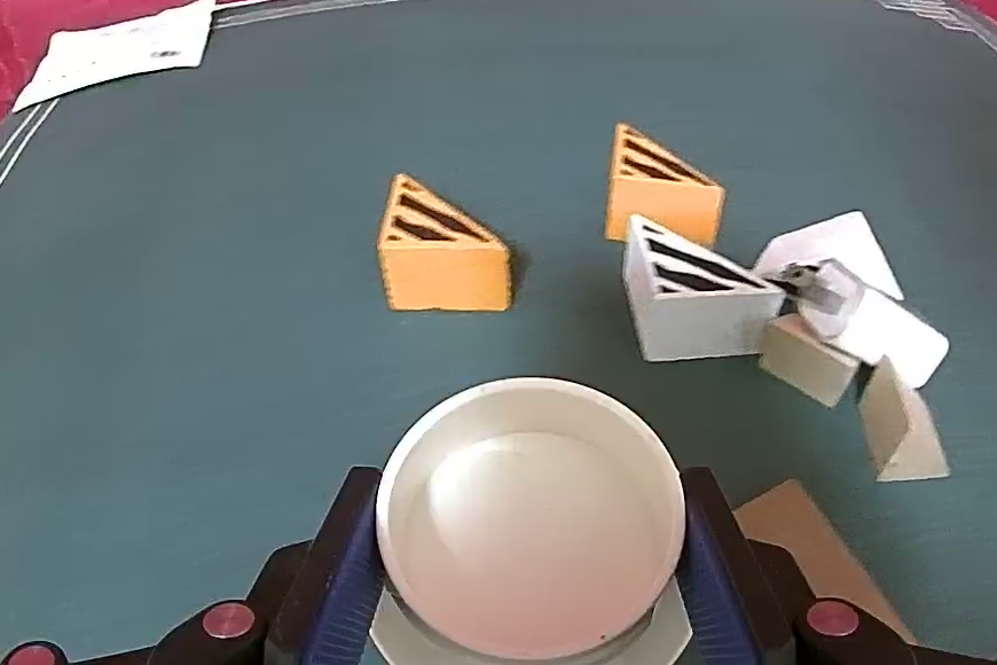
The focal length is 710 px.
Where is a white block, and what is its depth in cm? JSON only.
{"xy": [693, 303], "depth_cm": 21.2}
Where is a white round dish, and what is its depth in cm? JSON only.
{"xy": [528, 505], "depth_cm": 10.7}
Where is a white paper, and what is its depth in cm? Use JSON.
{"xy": [172, 39], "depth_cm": 42.0}
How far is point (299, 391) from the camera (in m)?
0.218
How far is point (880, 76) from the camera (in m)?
0.391
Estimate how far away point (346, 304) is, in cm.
24.8
